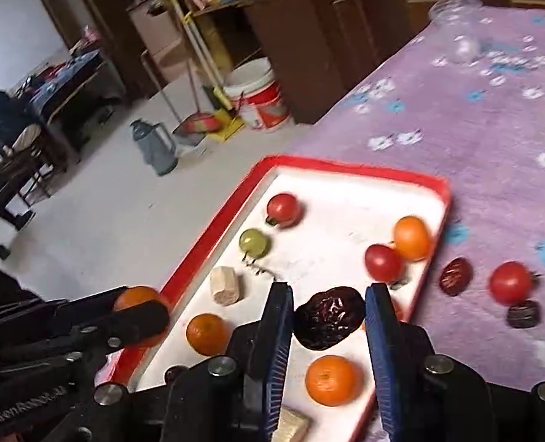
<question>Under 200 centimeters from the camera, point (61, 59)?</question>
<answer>No.</answer>
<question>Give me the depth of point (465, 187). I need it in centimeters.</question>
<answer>It's roughly 32.3 centimeters from the lens.</answer>
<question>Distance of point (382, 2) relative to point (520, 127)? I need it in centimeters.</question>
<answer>I get 123.5 centimeters.</answer>
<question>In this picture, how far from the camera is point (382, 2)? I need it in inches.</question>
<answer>Close to 50.5 inches.</answer>
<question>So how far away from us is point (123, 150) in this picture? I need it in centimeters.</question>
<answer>Maybe 287.4 centimeters.</answer>
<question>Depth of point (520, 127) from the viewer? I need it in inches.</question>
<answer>Estimated at 13.3 inches.</answer>
